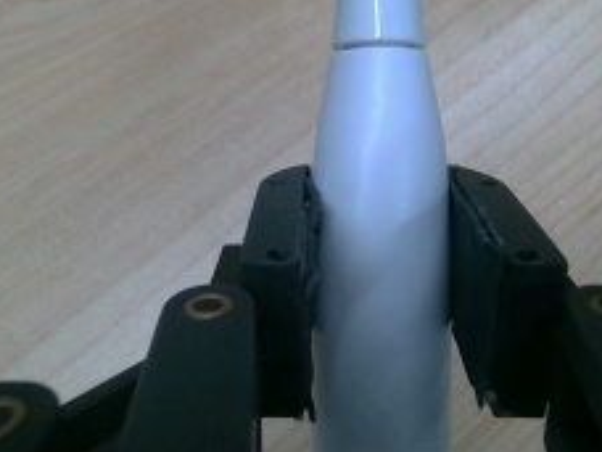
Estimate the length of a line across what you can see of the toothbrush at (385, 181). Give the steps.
True size ≈ 2.2 cm
Edges: (316, 183), (448, 181)
Apparent size = √((448 − 316)² + (183 − 181)²) = 132 px
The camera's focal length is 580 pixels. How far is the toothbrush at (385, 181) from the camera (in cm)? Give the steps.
Depth = focal length × true size / apparent size = 580 × 2.2 / 132 = 9.7 cm
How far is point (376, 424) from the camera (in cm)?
9.2
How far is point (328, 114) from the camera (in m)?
0.096
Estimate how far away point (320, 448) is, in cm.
9.8
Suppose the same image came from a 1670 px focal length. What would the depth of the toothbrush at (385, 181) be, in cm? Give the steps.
Depth = focal length × true size / apparent size = 1670 × 2.2 / 132 = 27.8 cm
